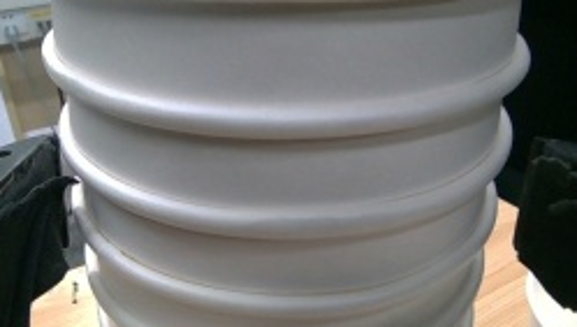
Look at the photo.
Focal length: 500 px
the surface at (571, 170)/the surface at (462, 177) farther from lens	surface at (571, 170)
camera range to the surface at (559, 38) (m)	1.110
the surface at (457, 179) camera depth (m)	0.066
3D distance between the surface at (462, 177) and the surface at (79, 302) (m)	0.365
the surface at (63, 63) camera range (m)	0.063
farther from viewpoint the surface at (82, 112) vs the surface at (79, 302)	surface at (79, 302)
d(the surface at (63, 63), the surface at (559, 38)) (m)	1.232
